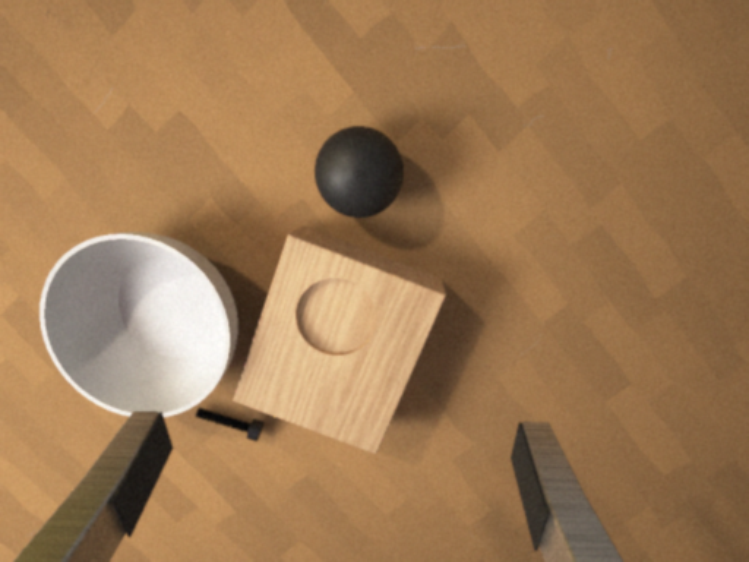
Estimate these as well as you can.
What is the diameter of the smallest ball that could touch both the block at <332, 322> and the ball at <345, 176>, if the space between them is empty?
Roughly 1.5 centimetres.
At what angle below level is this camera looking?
Roughly 75°.
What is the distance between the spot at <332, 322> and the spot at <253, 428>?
Roughly 8.4 centimetres.
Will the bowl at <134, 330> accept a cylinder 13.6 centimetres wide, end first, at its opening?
No.
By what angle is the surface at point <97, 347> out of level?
Roughly 61°.
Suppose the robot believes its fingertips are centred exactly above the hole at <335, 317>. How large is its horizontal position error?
Roughly 1.7 centimetres.
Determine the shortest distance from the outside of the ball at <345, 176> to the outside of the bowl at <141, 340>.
Roughly 5.9 centimetres.
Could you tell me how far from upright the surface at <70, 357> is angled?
Roughly 5°.
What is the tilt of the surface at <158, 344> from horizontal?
Roughly 1°.
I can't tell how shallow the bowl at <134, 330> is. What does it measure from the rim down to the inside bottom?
Roughly 3.3 centimetres.
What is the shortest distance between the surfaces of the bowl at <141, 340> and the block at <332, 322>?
Roughly 0.7 centimetres.
